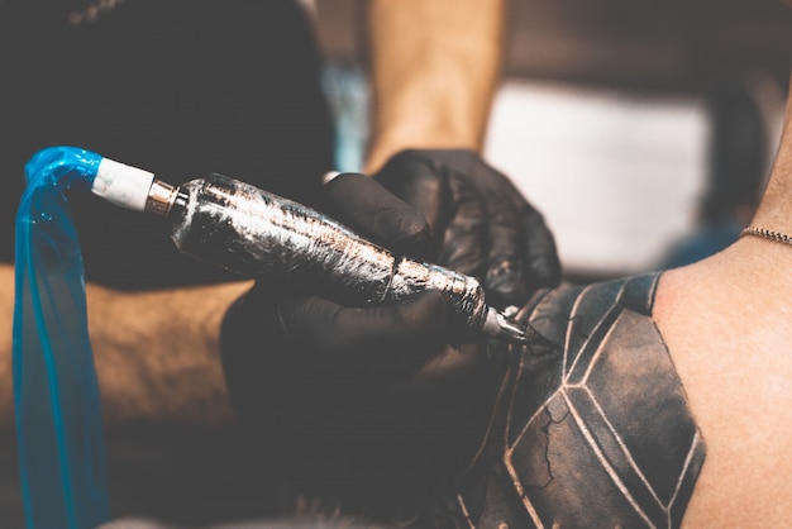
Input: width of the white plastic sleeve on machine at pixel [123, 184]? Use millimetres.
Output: 13 millimetres
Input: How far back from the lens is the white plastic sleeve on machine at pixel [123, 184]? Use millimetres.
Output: 338 millimetres
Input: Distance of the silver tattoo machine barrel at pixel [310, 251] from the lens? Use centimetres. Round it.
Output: 34 centimetres
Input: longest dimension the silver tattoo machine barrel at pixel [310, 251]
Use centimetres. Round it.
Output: 15 centimetres
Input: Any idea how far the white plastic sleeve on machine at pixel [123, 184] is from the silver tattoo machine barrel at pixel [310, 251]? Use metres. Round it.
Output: 0.06 metres
